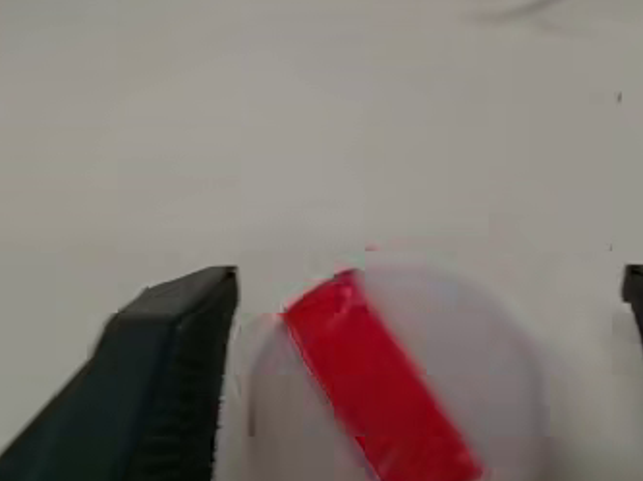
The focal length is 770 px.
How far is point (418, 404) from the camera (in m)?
0.089
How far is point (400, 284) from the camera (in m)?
0.102
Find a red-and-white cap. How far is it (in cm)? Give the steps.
Pixel: (394, 424)
Opposite edges: (250, 432), (545, 432)
Span in the image = 545 - 250 = 295 px
True span: about 3.6 cm
Distance = focal length * true span / span in the image = 770 * 3.6 / 295 = 9.4 cm
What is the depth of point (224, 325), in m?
0.083
